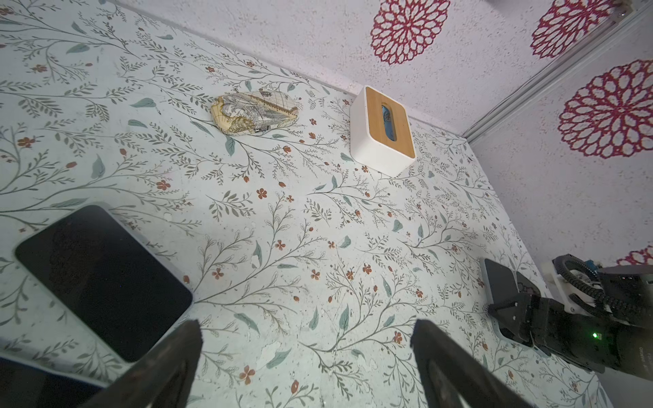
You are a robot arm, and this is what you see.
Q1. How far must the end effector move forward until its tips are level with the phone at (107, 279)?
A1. The phone at (107, 279) is 104 mm ahead.

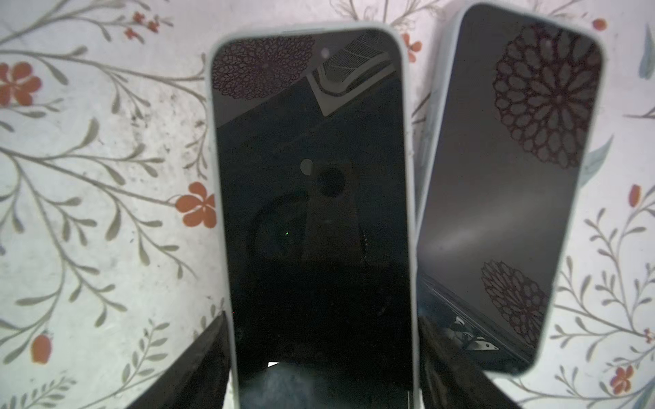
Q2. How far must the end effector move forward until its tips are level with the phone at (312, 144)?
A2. The phone at (312, 144) is 23 mm ahead.

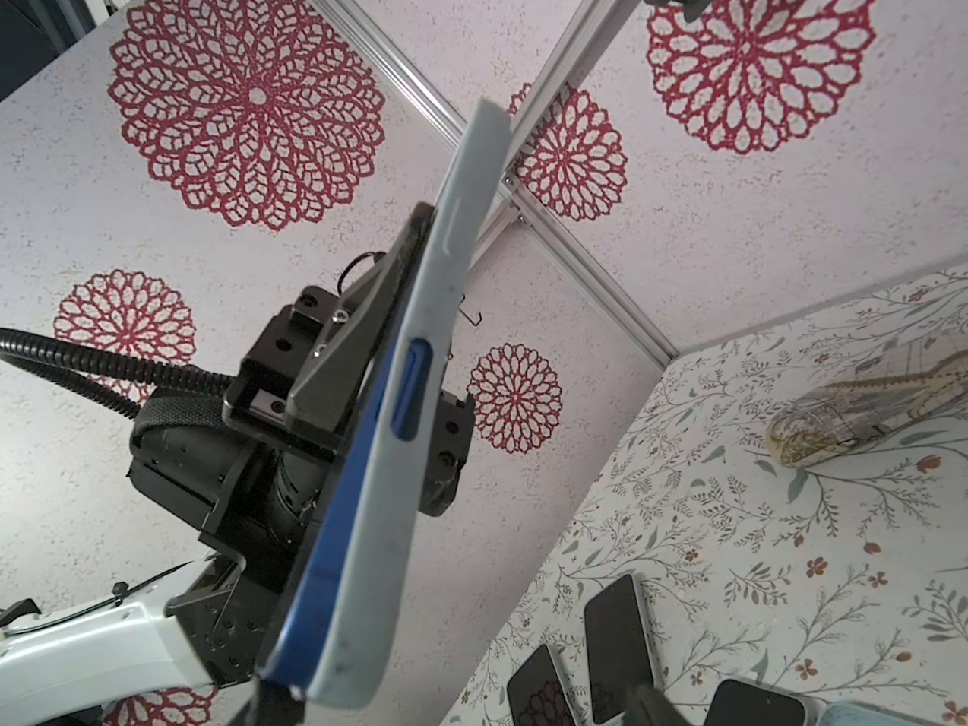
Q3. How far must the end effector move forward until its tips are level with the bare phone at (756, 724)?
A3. The bare phone at (756, 724) is 156 mm ahead.

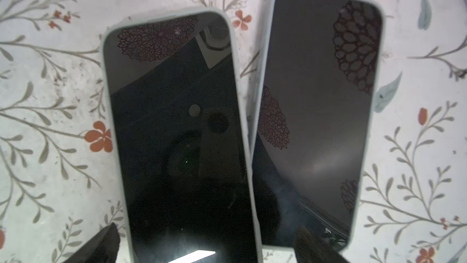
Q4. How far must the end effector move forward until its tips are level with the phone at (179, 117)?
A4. The phone at (179, 117) is 34 mm ahead.

